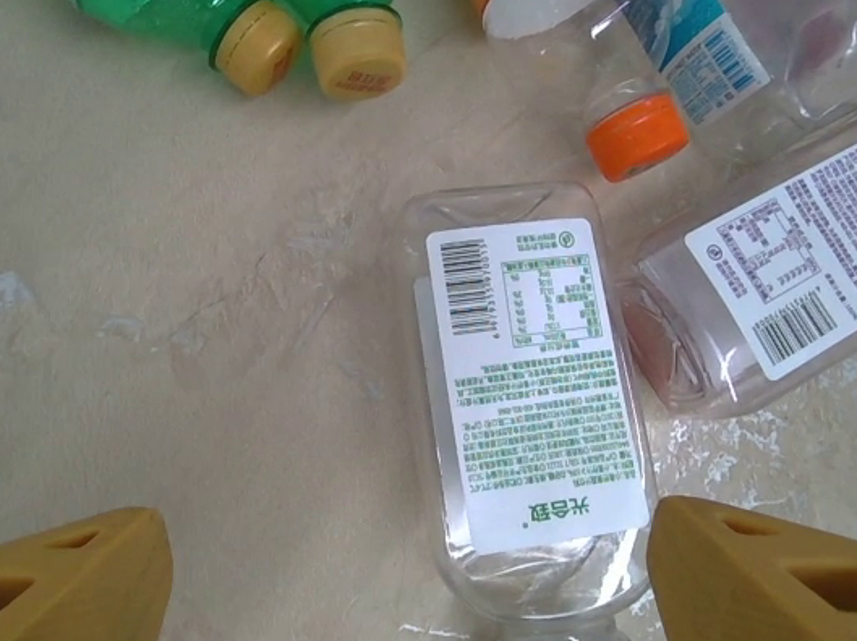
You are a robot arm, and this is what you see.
> Suppose a toy car drives from the white label at <805, 263> straight to the photo's right side. Does it have to cross the middle of the photo?
No
> Would it be wrong to say the white label at <805, 263> is in the left half of the picture?
Yes
